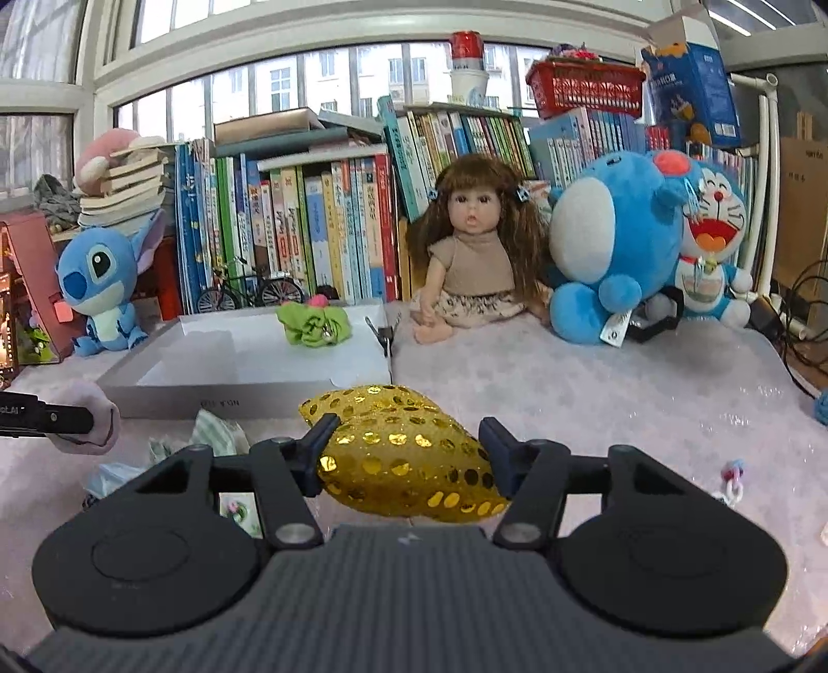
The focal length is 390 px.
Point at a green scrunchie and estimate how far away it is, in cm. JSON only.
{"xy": [309, 325], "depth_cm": 42.5}
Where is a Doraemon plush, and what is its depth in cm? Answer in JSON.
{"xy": [616, 223], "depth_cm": 34.8}
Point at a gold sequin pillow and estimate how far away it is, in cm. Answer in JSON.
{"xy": [395, 461], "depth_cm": 12.8}
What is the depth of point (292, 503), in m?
0.072
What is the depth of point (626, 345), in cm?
40.0
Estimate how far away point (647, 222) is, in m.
0.328
